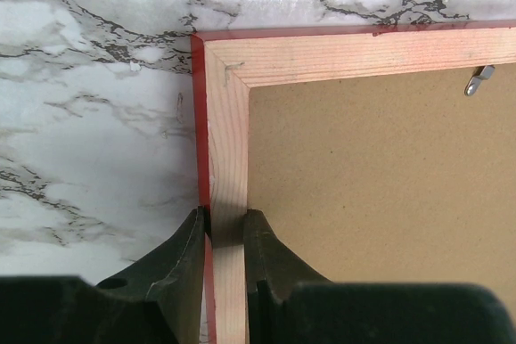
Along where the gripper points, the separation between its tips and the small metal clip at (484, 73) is 6.0 centimeters.
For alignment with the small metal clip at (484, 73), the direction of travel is right.
